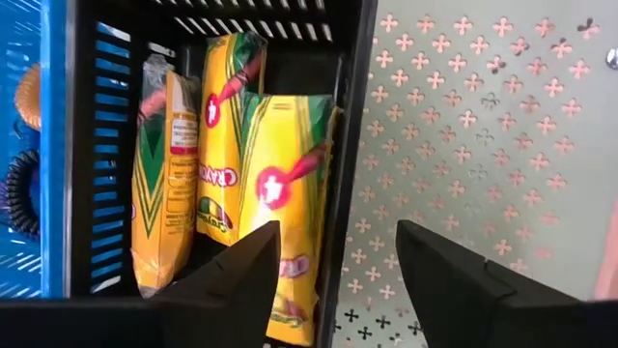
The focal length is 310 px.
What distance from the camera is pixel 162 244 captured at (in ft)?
0.433

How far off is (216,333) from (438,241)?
6.3 centimetres

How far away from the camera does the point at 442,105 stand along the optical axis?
143mm

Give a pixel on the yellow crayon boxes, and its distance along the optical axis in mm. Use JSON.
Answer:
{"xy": [275, 193], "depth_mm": 113}

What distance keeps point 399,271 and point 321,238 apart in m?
0.059

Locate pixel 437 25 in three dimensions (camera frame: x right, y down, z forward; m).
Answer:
(0.057, -0.068, 0.140)

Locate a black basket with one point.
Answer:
(349,116)

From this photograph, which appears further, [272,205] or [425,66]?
[425,66]

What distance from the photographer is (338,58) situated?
147 millimetres

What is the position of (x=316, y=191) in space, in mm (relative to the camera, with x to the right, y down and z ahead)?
(2, 5, 115)

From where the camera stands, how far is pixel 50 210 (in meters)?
0.114

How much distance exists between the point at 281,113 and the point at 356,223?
72mm

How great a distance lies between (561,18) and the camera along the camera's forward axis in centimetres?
12.9

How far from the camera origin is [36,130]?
14.7 centimetres

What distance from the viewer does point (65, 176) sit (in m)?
0.115

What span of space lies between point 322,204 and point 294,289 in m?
0.033

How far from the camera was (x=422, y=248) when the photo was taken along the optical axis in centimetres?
8.7

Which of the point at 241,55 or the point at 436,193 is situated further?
the point at 436,193
